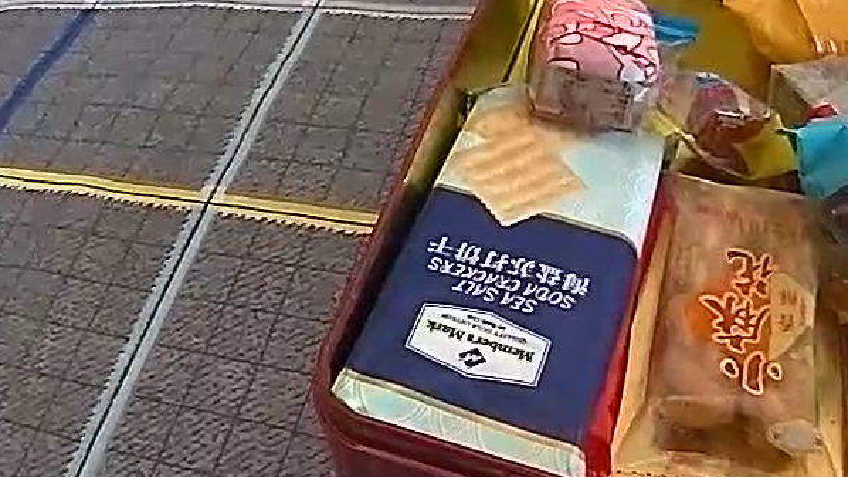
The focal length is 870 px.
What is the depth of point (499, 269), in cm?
19.9
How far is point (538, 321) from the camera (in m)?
0.190
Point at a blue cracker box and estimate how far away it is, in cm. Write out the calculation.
Location: (488, 344)
Endpoints: (406, 238), (630, 313)
Apparent span = √((630 − 406)² + (313 − 238)²) = 236 px
Real span ≈ 5.5 cm
Distance = focal length × real span / apparent span = 870 × 5.5 / 236 = 20.3 cm
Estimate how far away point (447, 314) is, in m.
0.193
